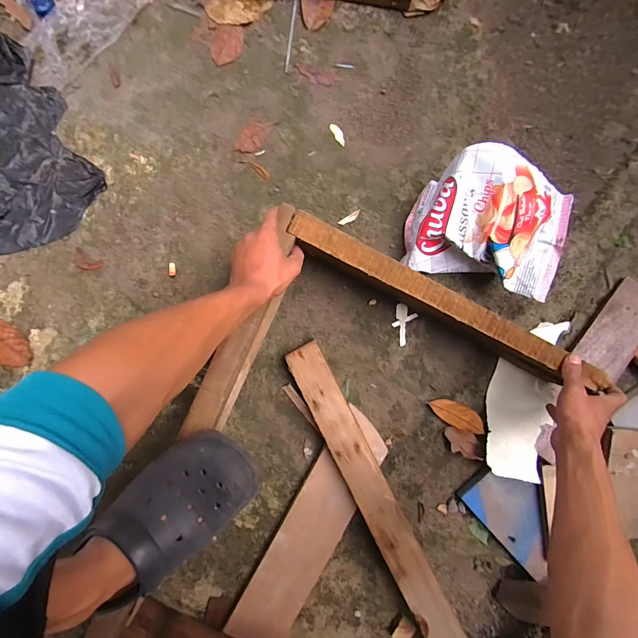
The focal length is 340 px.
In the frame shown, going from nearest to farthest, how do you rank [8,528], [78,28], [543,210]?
[8,528]
[543,210]
[78,28]

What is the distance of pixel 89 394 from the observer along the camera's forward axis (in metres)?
0.198

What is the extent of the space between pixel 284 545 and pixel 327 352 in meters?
0.338

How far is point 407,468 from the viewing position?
2.020 ft

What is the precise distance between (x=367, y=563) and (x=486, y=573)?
0.253 m

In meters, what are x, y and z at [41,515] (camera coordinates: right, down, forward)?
(-0.124, 0.088, 0.155)

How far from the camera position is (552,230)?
508 millimetres

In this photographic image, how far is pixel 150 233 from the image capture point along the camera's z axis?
1.920 ft

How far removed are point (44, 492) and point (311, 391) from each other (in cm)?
41.9

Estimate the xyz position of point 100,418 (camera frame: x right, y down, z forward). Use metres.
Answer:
(-0.126, 0.057, 0.198)

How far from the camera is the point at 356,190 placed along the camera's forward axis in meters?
0.596

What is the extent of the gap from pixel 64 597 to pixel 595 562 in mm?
499

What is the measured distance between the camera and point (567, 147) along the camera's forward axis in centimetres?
61.9

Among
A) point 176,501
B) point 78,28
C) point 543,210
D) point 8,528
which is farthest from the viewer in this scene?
point 78,28

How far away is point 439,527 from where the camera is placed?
0.632 m

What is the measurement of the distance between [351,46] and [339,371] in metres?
0.558

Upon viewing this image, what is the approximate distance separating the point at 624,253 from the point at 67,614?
921 mm

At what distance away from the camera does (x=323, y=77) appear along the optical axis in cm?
59.0

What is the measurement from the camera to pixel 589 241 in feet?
1.967

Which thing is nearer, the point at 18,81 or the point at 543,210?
the point at 543,210

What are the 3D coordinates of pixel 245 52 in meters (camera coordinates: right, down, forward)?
(-0.122, -0.444, 0.575)

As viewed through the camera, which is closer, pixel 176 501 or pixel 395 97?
pixel 176 501
